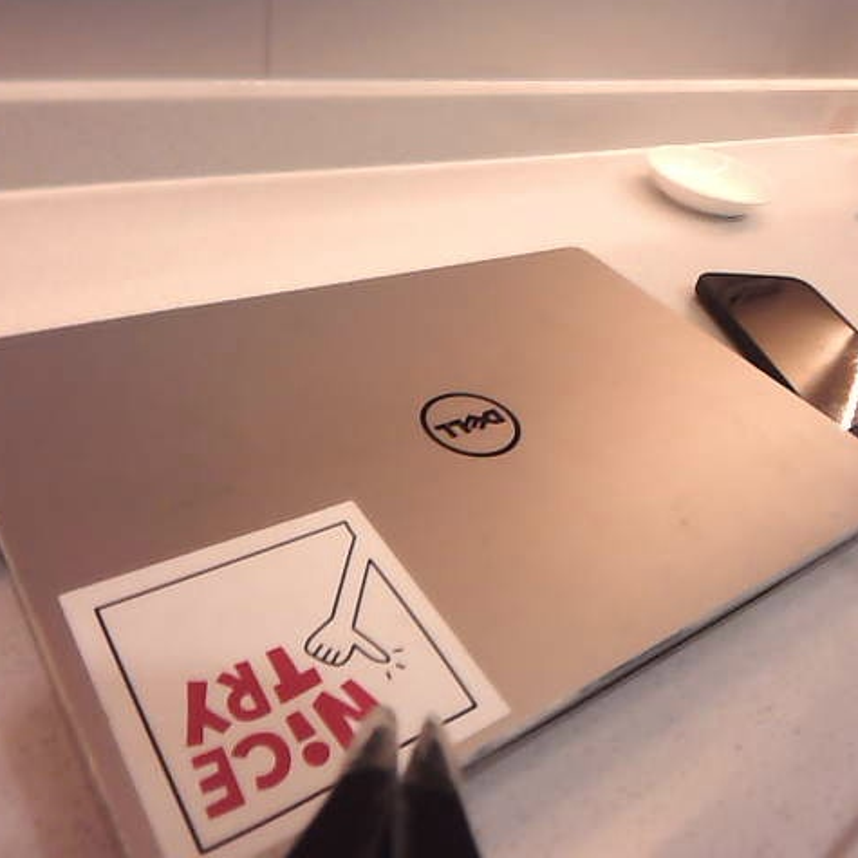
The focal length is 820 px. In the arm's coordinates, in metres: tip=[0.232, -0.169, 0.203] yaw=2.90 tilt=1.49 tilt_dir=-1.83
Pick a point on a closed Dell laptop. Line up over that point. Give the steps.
Closed Dell laptop: at (414, 461)
Spot straight below the gripper: below the image
Error right in the image ~ -0.003 m
Error up in the image ~ 0.182 m
Image right, in the arm's axes = (cos(yaw), sin(yaw)) = (cos(2.90), sin(2.90)) = (-0.971, 0.239)
Image up, in the arm's axes = (-sin(yaw), cos(yaw)) = (-0.239, -0.971)
Move = error right * image right + error up * image up = -0.003 * (-0.971, 0.239) + 0.182 * (-0.239, -0.971) = (-0.041, -0.177) m
Goal = tip + move = (0.232, -0.169) + (-0.041, -0.177) = (0.191, -0.346) m
Length of the move = sqrt((-0.041)**2 + (-0.177)**2) = 0.182 m
Already lined up (within 0.02 m)? 0.182 >= 0.02, so no
